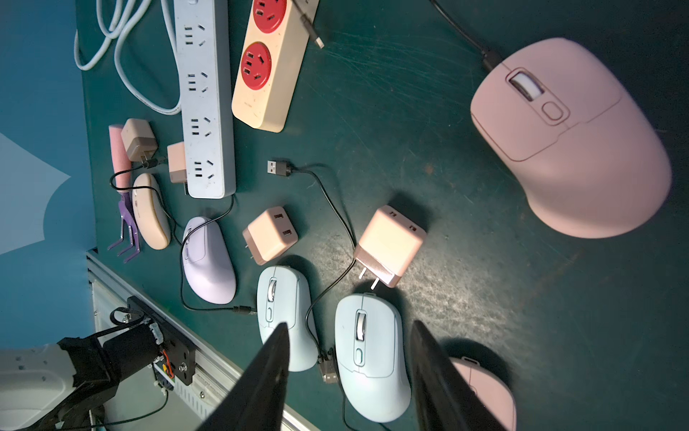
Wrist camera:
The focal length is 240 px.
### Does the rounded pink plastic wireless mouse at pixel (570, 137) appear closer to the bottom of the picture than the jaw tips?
no

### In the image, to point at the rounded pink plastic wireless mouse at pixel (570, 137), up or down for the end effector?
up

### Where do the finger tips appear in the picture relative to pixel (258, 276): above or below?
below

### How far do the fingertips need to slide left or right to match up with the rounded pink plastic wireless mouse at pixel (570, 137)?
right: 110 mm

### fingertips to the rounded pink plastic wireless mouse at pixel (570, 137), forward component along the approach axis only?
63 mm

